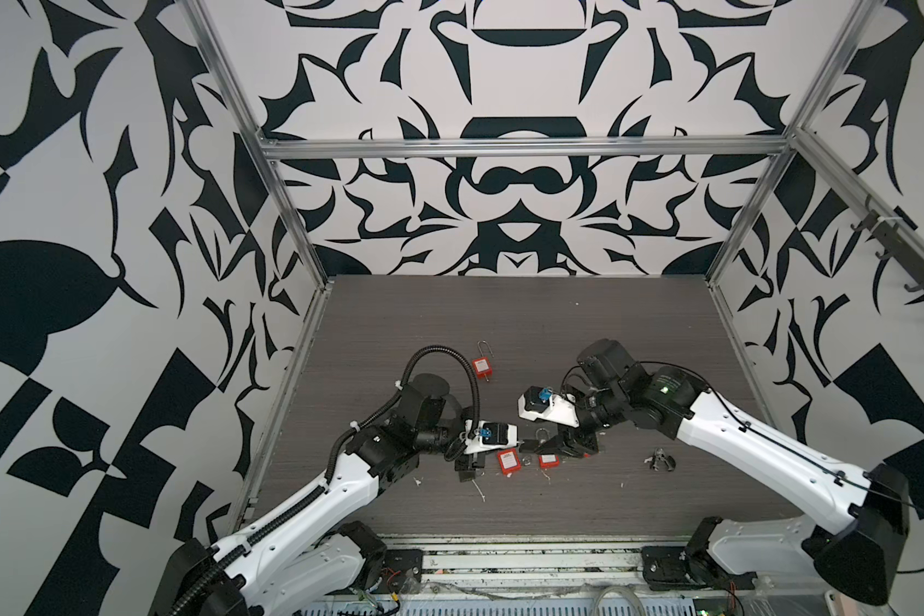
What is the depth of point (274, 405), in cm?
103.1
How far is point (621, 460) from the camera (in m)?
0.89
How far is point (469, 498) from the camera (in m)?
0.84
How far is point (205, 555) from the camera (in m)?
0.42
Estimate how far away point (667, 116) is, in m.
0.93
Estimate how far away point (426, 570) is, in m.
0.76
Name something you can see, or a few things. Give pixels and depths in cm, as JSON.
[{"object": "coiled clear cable", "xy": [594, 612], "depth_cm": 70.6}, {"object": "bunch of keys", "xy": [659, 457], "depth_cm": 88.5}, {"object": "white perforated cable duct", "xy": [623, 611], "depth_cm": 72.0}]
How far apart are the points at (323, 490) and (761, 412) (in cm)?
98.7
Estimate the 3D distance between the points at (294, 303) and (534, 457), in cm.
76.9
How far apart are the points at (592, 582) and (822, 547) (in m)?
0.41
